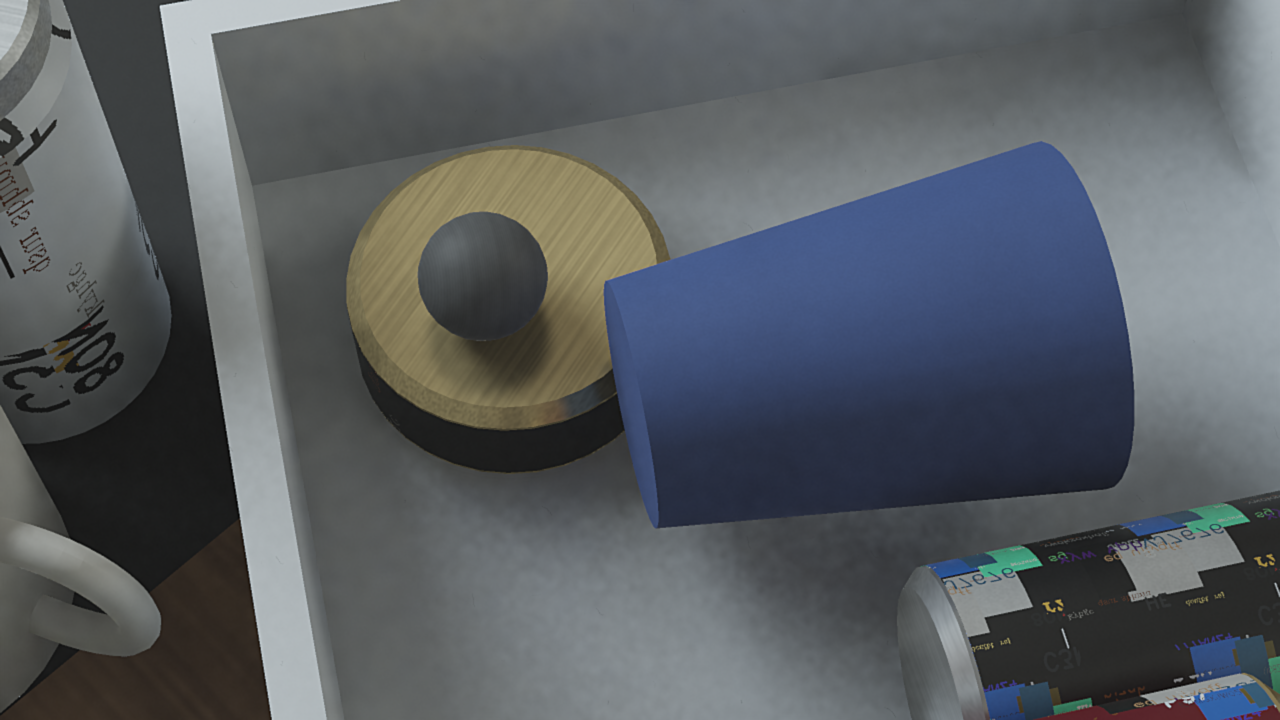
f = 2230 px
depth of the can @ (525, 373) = 0.564 m.
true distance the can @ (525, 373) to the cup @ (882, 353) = 0.103 m.
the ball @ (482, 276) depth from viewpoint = 0.542 m.
